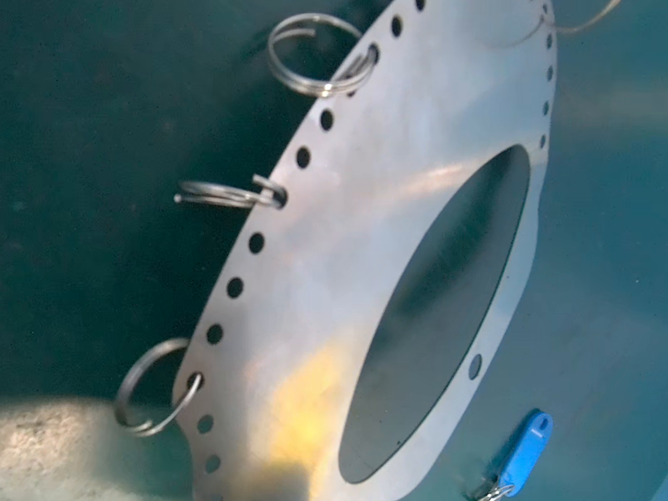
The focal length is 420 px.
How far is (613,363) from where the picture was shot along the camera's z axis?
0.30m

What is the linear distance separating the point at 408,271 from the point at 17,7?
0.414ft

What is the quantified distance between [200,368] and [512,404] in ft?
0.63

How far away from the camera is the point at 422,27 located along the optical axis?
121mm

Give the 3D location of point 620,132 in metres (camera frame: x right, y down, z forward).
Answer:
(0.110, -0.042, 0.214)

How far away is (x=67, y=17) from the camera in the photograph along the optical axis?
0.07 metres

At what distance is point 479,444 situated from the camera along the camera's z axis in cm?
23.0

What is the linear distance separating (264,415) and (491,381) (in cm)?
13.7

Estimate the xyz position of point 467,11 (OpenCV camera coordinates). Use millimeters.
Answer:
(32, -57, 131)

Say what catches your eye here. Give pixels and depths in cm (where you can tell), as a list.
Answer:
- keyring [233, 195]
- blue-tagged key [518, 462]: 25.4 cm

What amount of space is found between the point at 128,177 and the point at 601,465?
1.350 feet

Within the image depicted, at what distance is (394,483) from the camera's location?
0.19 metres

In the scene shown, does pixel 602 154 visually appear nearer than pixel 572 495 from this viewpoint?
Yes

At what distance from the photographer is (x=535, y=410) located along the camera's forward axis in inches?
10.15

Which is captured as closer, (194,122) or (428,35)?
(194,122)

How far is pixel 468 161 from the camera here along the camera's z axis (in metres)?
0.15

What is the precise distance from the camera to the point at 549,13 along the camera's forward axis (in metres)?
0.16

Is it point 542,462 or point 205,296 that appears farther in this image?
point 542,462
